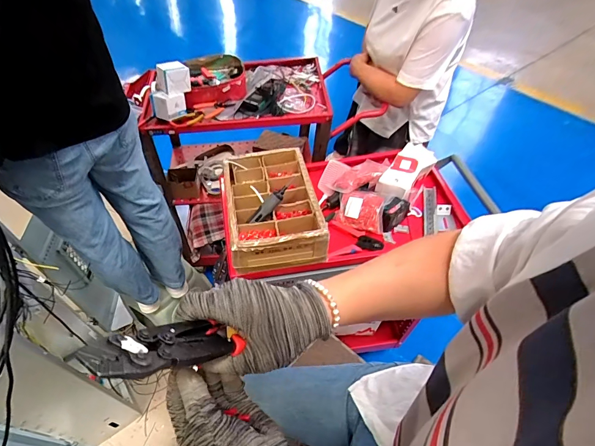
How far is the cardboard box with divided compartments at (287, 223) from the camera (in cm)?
100.8
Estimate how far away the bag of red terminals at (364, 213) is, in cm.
104.0
